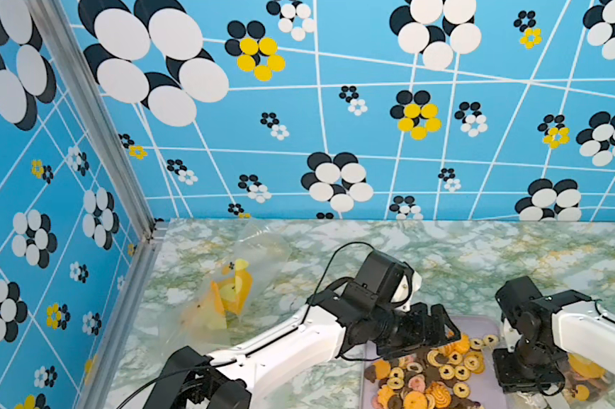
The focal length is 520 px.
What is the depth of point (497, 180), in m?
1.178
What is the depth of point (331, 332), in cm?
62.3
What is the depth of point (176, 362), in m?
0.504
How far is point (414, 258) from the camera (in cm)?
117.2
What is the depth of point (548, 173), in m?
1.161
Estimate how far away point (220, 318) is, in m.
0.987
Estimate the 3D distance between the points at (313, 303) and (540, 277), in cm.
65.1
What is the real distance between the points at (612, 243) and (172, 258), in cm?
100.1
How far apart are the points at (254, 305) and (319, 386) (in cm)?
22.3
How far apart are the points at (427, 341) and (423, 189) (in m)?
0.525
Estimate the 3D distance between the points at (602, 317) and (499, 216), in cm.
65.7
